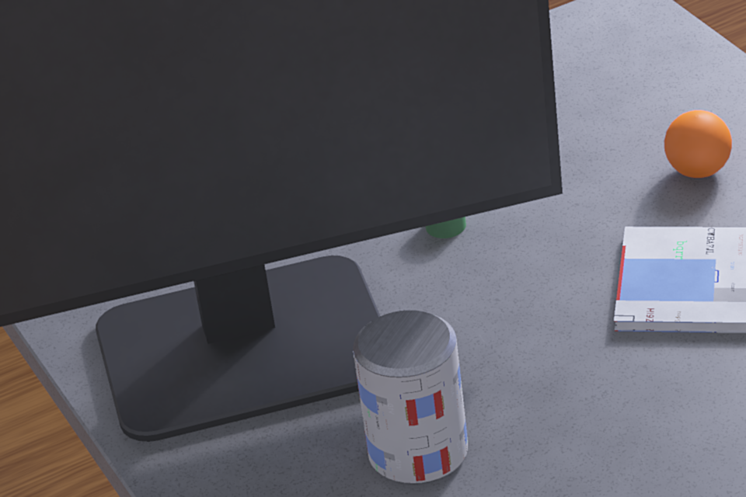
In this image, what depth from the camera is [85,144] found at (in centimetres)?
173.3

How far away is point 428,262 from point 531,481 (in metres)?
0.282

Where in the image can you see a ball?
(698, 144)

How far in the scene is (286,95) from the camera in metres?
1.752

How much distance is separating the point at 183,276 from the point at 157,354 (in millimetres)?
84

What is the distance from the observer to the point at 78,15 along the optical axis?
65.82 inches

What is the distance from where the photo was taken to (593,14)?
222.9 centimetres

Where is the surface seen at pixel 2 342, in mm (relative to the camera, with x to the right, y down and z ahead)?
(-517, 131, 3318)

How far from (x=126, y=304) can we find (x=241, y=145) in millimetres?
227

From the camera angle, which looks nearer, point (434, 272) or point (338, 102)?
point (338, 102)

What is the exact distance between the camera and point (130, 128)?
1.735 metres

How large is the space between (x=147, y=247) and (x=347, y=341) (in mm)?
179

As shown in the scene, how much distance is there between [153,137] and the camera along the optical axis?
1744 mm

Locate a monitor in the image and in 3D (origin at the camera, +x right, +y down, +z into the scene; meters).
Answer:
(250, 176), at (-0.092, -0.054, 1.784)

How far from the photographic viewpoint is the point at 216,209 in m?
1.793

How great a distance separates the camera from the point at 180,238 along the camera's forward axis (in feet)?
5.908

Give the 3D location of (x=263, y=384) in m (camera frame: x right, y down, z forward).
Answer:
(-0.084, 0.104, 1.829)

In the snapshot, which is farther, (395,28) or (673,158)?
(673,158)
